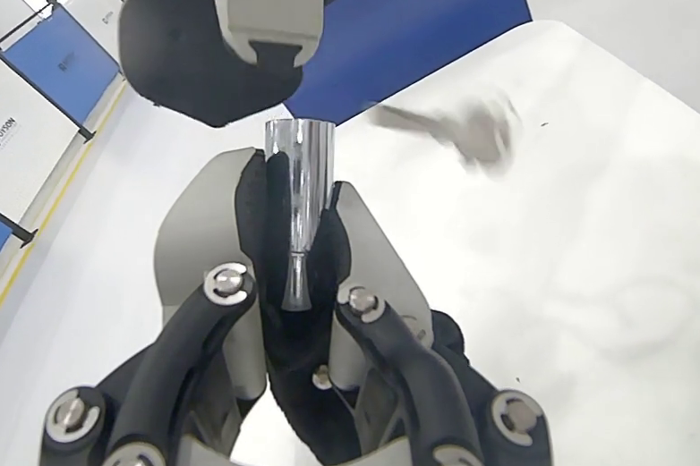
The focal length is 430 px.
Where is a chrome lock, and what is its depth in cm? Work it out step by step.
Location: (300, 159)
Edges: (299, 118), (299, 310)
Span in pixels = 310 - 118 = 192 px
Actual span ≈ 5.0 cm
Distance = focal length × actual span / span in pixels = 430 × 5.0 / 192 = 11.2 cm
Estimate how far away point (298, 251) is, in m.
0.111
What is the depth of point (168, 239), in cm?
9.7
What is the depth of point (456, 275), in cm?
38.6
